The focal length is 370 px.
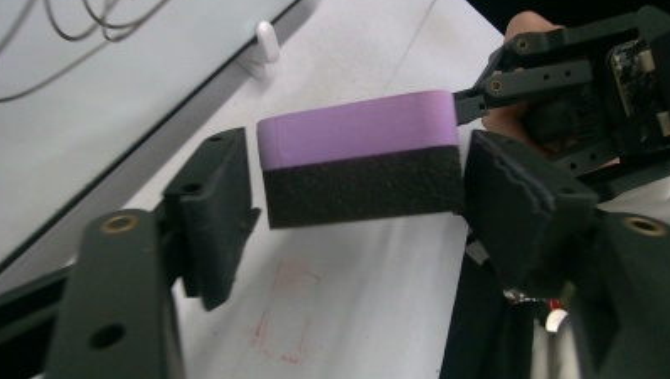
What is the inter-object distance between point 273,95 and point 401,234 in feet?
0.399

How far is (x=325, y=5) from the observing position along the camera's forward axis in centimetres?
29.4

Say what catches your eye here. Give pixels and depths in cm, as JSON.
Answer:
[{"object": "eraser", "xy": [357, 167], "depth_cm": 10.0}, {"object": "faint red rectangle", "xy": [283, 319], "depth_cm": 17.8}]

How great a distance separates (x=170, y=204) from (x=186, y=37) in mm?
109

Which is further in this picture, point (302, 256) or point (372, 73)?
point (372, 73)

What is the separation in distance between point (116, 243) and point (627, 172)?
19.8cm

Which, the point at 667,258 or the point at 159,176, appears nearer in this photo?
the point at 667,258

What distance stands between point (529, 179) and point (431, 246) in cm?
17.5

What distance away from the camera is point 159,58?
0.148 metres

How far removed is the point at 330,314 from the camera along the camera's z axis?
0.629 ft

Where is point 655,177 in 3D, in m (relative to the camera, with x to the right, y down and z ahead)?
(0.143, -0.005, 0.161)

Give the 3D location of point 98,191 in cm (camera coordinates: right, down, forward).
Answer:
(-10.3, 0.1, 15.8)

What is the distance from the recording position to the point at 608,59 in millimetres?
163

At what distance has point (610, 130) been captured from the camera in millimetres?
169

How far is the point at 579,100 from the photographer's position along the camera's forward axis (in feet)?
0.571

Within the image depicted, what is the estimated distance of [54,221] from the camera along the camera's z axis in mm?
124

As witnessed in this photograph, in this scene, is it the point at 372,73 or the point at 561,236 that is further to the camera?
the point at 372,73

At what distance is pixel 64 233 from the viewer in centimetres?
14.6
